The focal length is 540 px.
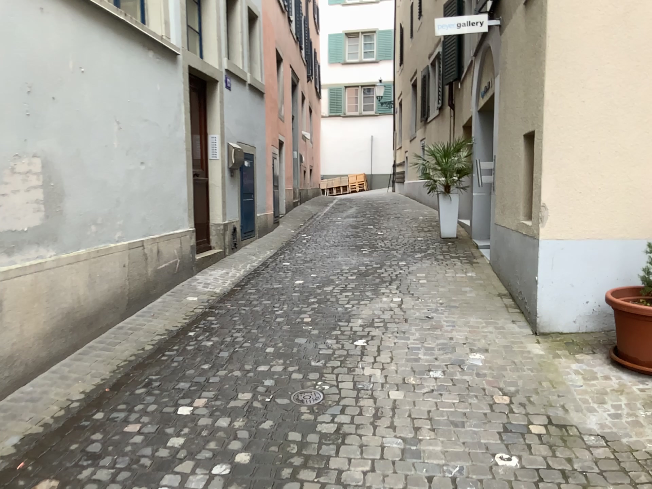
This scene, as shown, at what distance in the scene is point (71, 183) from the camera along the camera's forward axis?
3.68 metres

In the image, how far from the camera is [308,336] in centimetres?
412

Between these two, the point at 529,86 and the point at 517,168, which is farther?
the point at 517,168

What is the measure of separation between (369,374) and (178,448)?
4.21 ft

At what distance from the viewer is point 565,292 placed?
4031 mm

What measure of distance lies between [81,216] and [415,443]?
8.91 ft

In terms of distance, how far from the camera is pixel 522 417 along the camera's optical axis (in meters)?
2.83

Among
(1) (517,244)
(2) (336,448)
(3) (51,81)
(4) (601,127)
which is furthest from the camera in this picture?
(1) (517,244)

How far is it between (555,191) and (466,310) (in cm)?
125

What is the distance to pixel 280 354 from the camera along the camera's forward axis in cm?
378

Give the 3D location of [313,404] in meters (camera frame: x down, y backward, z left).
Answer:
(0.90, -3.03, 0.04)

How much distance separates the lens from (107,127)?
13.5 feet

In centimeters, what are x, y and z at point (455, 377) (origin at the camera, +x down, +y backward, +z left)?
(82, -334, -84)

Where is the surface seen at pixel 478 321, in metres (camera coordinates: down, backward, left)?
(0.61, -4.35, -1.28)

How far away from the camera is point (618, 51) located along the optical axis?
12.5 feet

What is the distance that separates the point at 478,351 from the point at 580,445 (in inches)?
47.0

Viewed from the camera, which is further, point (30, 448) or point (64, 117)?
point (64, 117)

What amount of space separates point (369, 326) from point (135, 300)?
2018 millimetres

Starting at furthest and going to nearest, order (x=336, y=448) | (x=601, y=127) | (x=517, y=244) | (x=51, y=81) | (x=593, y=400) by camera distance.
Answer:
1. (x=517, y=244)
2. (x=601, y=127)
3. (x=51, y=81)
4. (x=593, y=400)
5. (x=336, y=448)

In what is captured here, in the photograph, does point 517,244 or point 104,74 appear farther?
point 517,244

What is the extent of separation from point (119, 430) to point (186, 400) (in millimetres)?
429

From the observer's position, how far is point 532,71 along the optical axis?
4066 mm

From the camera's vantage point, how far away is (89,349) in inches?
151
